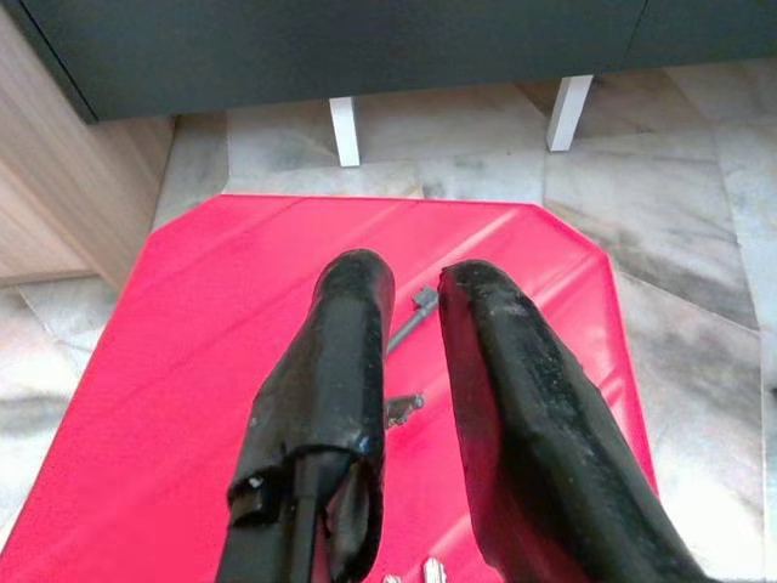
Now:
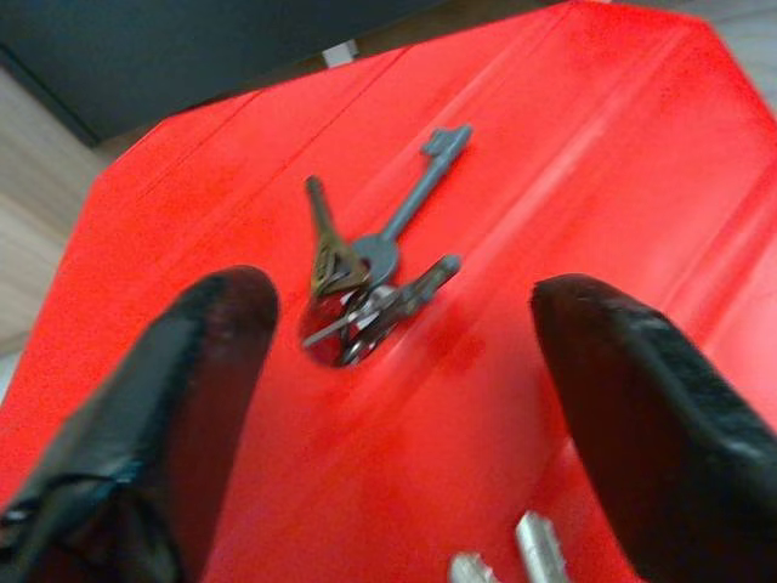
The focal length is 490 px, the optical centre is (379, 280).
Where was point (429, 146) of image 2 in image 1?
[417, 297]
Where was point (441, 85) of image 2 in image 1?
[433, 244]
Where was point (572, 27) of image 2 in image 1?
[526, 228]
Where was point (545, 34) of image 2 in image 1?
[508, 228]
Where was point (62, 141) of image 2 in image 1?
[63, 114]
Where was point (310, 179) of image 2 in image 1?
hidden
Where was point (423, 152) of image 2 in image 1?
[413, 300]
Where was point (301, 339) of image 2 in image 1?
hidden
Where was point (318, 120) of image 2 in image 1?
[342, 242]
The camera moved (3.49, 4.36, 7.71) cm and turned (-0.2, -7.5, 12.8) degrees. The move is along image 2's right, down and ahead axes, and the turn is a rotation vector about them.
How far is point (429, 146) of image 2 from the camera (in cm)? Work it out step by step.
Match in image 1: (417, 297)
Lens distortion: small
Without the rotation = (417, 297) rotated by (0.2, 7.5, -12.8) degrees = (485, 279)
Parallax in y = 279 - 146 = 133 px
Pixels from centre = 279 - 280 = -1 px
Depth = (focal length * move down - pixels from centre * move ahead) / parallax = (490 * 4.36 - (-1) * 7.71) / 133 = (2136.4 - (-7.71)) / 133 = 2144.11 / 133 = 16.1 cm
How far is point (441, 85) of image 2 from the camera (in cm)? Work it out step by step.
Match in image 1: (433, 244)
Lens distortion: small
Without the rotation = (433, 244) rotated by (0.2, 7.5, -12.8) degrees = (489, 223)
Parallax in y = 223 - 85 = 138 px
Pixels from centre = 223 - 280 = -57 px
Depth = (focal length * move down - pixels from centre * move ahead) / parallax = (490 * 4.36 - (-57) * 7.71) / 138 = (2136.4 - (-439.47)) / 138 = 2575.87 / 138 = 18.7 cm
